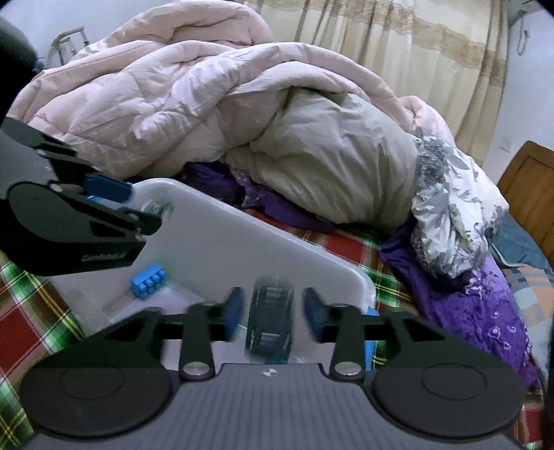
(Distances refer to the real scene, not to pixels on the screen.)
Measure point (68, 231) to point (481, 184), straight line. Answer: 0.661 meters
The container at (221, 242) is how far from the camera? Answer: 0.275 meters
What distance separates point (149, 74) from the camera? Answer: 0.377 meters
